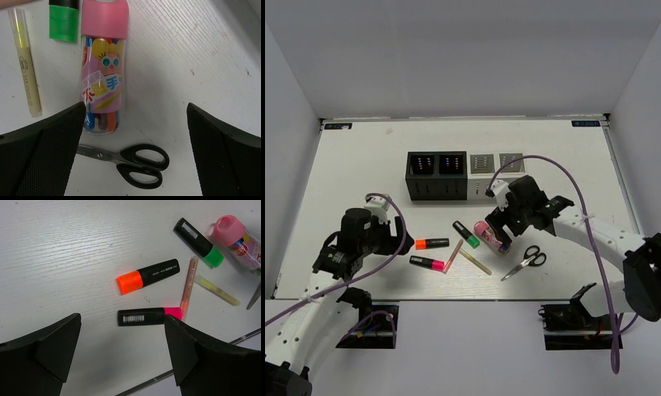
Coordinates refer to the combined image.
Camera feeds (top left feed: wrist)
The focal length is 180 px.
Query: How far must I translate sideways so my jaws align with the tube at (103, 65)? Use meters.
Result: 0.029 to the left
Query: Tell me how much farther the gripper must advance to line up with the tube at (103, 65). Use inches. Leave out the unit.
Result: 1.4
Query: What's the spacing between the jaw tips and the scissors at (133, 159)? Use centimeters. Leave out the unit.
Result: 11.0
